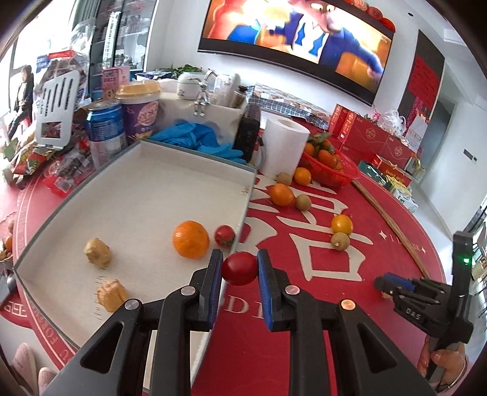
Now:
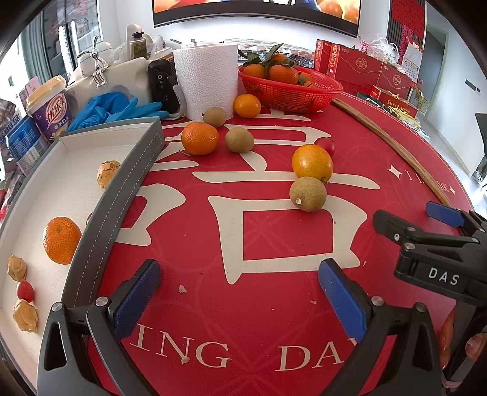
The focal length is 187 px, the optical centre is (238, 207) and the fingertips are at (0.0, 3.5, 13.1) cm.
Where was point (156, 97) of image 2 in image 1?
[237, 145]
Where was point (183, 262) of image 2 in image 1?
[282, 267]
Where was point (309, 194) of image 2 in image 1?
[343, 242]
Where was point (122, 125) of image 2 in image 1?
[223, 163]
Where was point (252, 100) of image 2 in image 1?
[307, 173]
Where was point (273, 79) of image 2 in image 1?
[321, 161]
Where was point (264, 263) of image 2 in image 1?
[321, 272]
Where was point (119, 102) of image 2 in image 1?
[210, 138]
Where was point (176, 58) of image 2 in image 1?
[269, 126]
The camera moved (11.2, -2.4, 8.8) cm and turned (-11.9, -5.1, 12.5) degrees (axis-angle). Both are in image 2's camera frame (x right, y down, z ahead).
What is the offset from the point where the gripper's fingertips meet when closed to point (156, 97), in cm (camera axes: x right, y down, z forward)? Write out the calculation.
Same point in image 1: (237, 145)
Lens distortion: too large to triangulate
Estimated depth ≈ 20.9 cm
Right of the camera ≈ -11.5 cm
Down from the camera ≈ -15.4 cm
From the fingertips = (right, down, depth) - fingertips = (-11.5, -15.4, 20.9) - (0.0, 3.5, 13.1) = (-11.5, -18.9, 7.8) cm
Between the fingers? no
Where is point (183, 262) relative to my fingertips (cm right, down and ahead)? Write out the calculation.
Same point in image 1: (282, 267)
Lens distortion: small
Without the rotation = (282, 267) rotated by (11.9, 5.1, -12.5) degrees = (306, 215)
Shift in x = 306 - 183 = 123 px
Pixels from centre = 306 - 238 = 68 px
Depth = (focal length * move right - pixels from centre * move ahead) / shift = (187 * 11.2 - 68 * 8.8) / 123 = (2094.4 - 598.4) / 123 = 1496 / 123 = 12.2 cm
Right of the camera ≈ -3.8 cm
Down from the camera ≈ 3.8 cm
From the fingertips = (right, down, depth) - fingertips = (-3.8, 3.8, 12.2) - (0.0, 3.5, 13.1) = (-3.8, 0.3, -0.9) cm
Between the fingers? maybe
